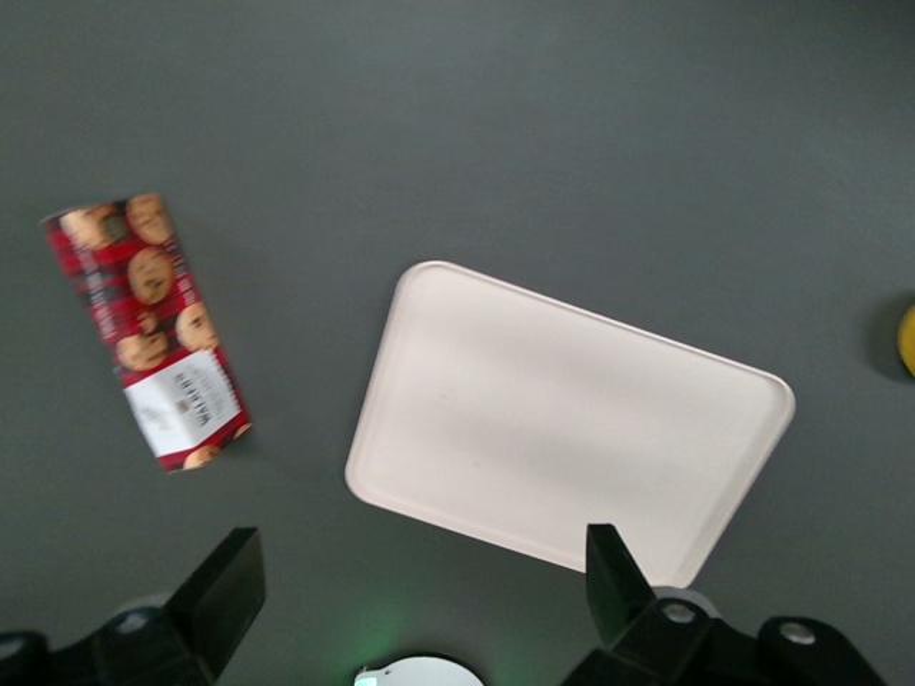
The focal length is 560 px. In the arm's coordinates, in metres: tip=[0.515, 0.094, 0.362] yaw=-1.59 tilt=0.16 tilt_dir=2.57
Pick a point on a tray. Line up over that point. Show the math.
Tray: at (572, 429)
Going straight down, the gripper lands at: (478, 290)
Gap right in the image ≈ 0.092 m
Gap up in the image ≈ -0.137 m
Image right, in the arm's axes = (cos(yaw), sin(yaw)) = (cos(-1.59), sin(-1.59)) = (-0.019, -1.000)
Image up, in the arm's axes = (-sin(yaw), cos(yaw)) = (1.000, -0.019)
Move = gap right * image right + gap up * image up = 0.092 * (-0.019, -1.000) + (-0.137) * (1.000, -0.019) = (-0.139, -0.089) m
New position = tip + move = (0.515, 0.094) + (-0.139, -0.089) = (0.376, 0.005) m
Distance to move = sqrt((-0.139)^2 + (-0.089)^2) = 0.165 m
Lined up before moving (within 0.02 m)? 0.165 >= 0.02, so no
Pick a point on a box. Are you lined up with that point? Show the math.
Box: at (150, 333)
Going straight down, the gripper lands at: (478, 290)
Gap right in the image ≈ -0.285 m
Gap up in the image ≈ -0.029 m
Image right, in the arm's axes = (cos(yaw), sin(yaw)) = (cos(-1.59), sin(-1.59)) = (-0.019, -1.000)
Image up, in the arm's axes = (-sin(yaw), cos(yaw)) = (1.000, -0.019)
Move = gap right * image right + gap up * image up = -0.285 * (-0.019, -1.000) + (-0.029) * (1.000, -0.019) = (-0.024, 0.286) m
New position = tip + move = (0.515, 0.094) + (-0.024, 0.286) = (0.491, 0.380) m
Distance to move = sqrt((-0.024)^2 + 0.286^2) = 0.287 m
Lined up (within 0.02 m)? 0.287 >= 0.02, so no
